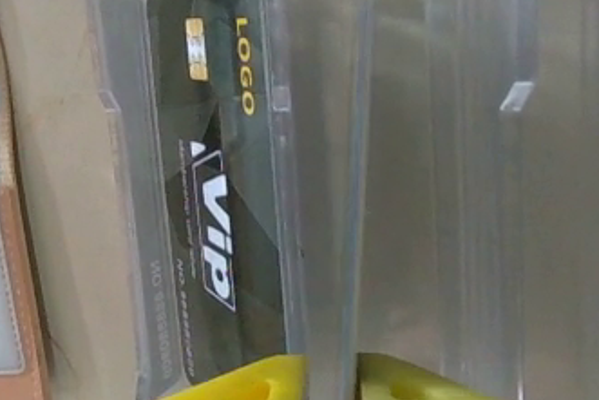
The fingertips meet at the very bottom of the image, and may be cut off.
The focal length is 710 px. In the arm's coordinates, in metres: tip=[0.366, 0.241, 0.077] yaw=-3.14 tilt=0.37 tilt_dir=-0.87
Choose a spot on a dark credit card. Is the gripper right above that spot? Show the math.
Dark credit card: at (207, 190)
Where the gripper would land: (393, 250)
Gap right in the image ≈ -0.029 m
Gap up in the image ≈ 0.018 m
Image right, in the arm's axes = (cos(yaw), sin(yaw)) = (cos(-3.14), sin(-3.14)) = (-1.000, -0.002)
Image up, in the arm's axes = (-sin(yaw), cos(yaw)) = (0.002, -1.000)
Move = gap right × image right + gap up × image up = -0.029 × (-1.000, -0.002) + 0.018 × (0.002, -1.000) = (0.029, -0.018) m
Target = tip + move = (0.366, 0.241) + (0.029, -0.018) = (0.395, 0.223) m
Distance to move = √(0.029² + (-0.018)²) = 0.034 m
Lined up (within 0.02 m)? 0.034 ≥ 0.02, so no
